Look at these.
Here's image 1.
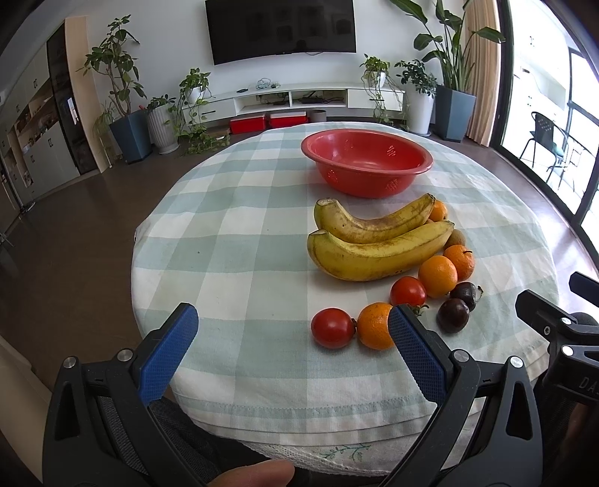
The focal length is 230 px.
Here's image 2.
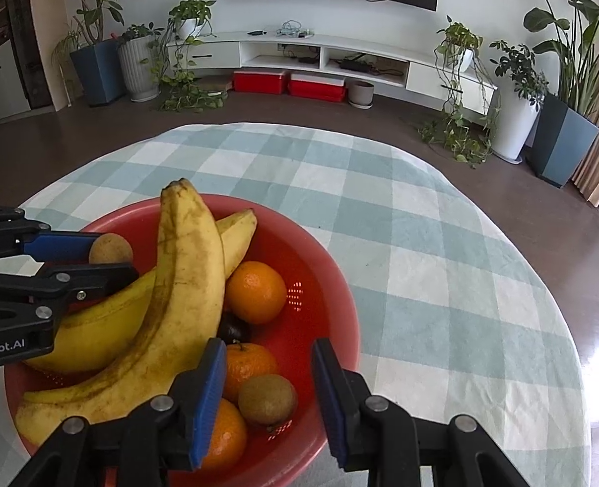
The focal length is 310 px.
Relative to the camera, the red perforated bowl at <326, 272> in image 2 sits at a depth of 16 cm.
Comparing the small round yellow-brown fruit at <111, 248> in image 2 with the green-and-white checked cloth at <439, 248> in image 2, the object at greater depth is the green-and-white checked cloth.
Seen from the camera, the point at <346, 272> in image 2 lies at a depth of 23 cm.
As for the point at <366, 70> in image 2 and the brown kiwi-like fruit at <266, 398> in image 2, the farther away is the point at <366, 70> in image 2.
